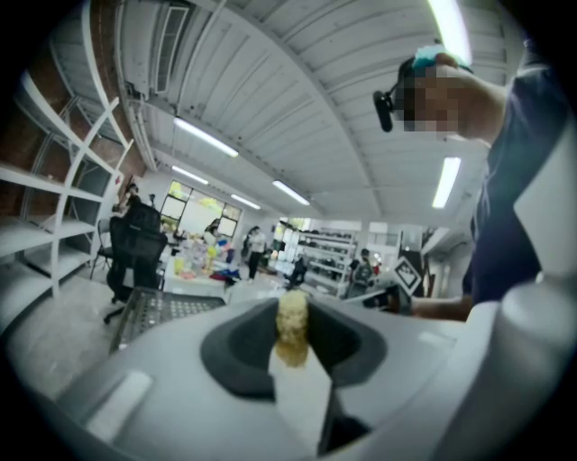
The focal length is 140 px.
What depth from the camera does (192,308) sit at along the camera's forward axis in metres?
0.640

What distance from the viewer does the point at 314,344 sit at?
3.16 inches

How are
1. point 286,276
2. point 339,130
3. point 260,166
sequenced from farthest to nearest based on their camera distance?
point 286,276, point 260,166, point 339,130

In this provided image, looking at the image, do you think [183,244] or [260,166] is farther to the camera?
[183,244]

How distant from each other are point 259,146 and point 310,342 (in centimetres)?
276.3

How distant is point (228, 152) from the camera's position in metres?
1.984

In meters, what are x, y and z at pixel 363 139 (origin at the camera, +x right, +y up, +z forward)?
(1.011, 1.241, 1.507)

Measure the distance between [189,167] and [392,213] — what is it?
5.617 meters

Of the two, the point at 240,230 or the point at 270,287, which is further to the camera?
the point at 240,230

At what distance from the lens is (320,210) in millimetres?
3993

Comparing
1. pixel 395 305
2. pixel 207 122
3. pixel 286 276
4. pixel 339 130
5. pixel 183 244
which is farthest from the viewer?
pixel 183 244

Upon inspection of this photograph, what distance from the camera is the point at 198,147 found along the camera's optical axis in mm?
2493

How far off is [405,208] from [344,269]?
2.112 m

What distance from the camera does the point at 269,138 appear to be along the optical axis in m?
2.001

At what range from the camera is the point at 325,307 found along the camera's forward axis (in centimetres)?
8.3

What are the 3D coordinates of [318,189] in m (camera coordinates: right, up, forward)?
(0.716, 0.994, 3.197)

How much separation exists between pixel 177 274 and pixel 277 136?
2.238m

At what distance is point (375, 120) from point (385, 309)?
194.6 centimetres

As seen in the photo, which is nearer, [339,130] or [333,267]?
[339,130]

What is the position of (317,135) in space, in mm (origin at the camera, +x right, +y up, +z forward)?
(416, 1390, 1732)

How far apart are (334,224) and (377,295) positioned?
12.928ft

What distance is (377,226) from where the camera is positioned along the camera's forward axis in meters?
3.269

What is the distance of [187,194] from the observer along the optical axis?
13.976 feet
